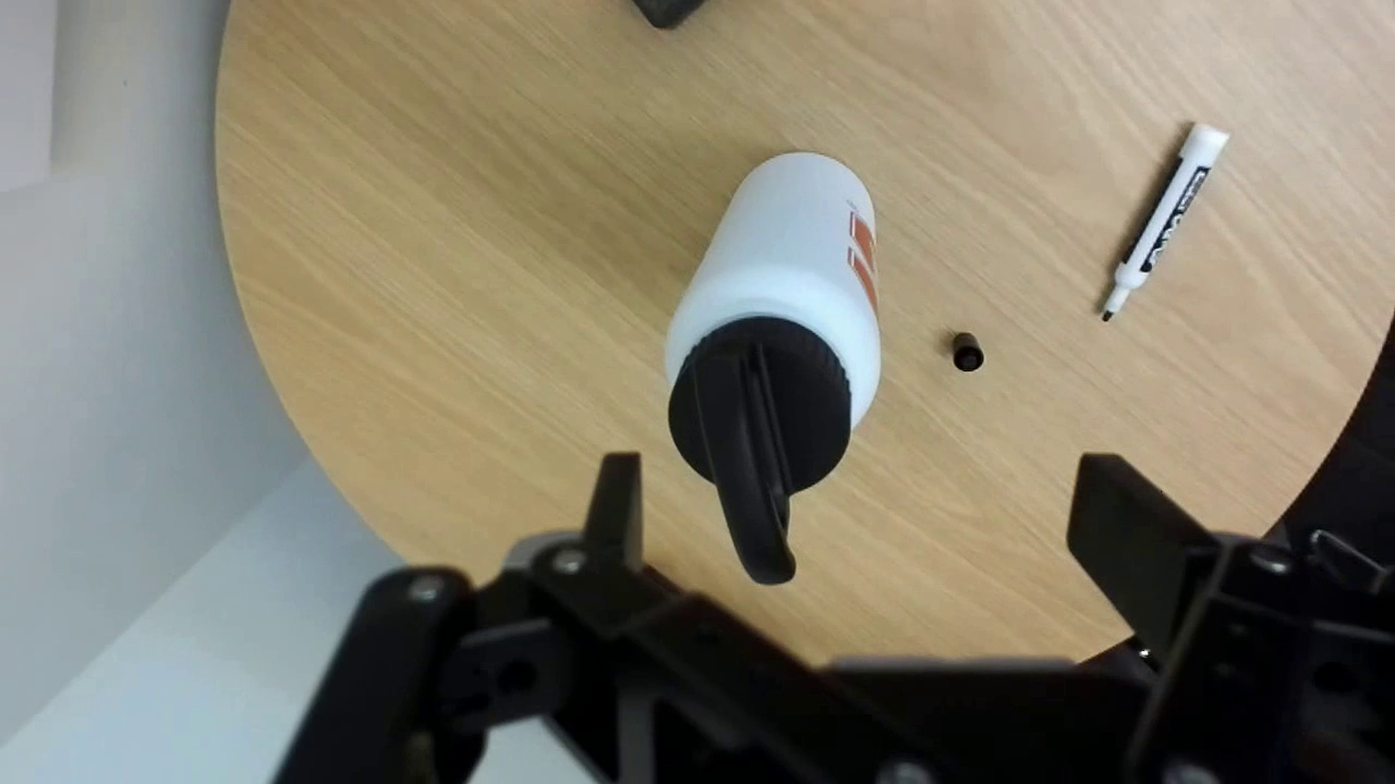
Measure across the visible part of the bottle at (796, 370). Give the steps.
Actual size ≈ 8.6 cm
Edges: (675, 315), (870, 404)
Size in the image = √((870 - 675)² + (404 - 315)²) = 214 px
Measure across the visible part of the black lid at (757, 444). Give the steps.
Actual size ≈ 6.3 cm
Edges: (669, 407), (826, 473)
Size in the image = √((826 - 669)² + (473 - 407)²) = 170 px
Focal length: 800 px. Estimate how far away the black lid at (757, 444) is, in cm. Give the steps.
Distance = focal length · actual size / size in the image = 800 · 6.3 / 170 = 29.6 cm
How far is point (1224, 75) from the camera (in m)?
0.42
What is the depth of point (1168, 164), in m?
0.45
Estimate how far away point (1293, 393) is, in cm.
49.9
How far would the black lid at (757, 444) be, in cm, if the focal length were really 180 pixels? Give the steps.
Distance = focal length · actual size / size in the image = 180 · 6.3 / 170 = 6.7 cm
